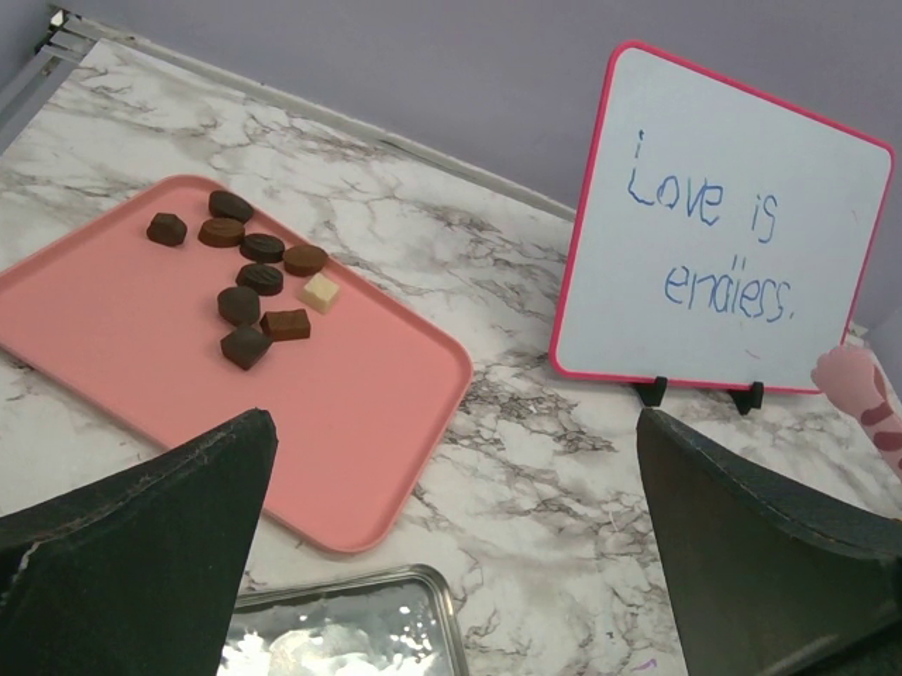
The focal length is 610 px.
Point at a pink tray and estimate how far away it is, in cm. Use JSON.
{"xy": [97, 309], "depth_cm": 42.1}
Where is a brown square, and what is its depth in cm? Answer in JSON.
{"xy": [285, 324], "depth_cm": 47.0}
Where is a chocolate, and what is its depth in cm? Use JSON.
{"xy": [221, 231], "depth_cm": 49.4}
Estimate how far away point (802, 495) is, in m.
0.092
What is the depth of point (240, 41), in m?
0.637
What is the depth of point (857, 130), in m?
0.664
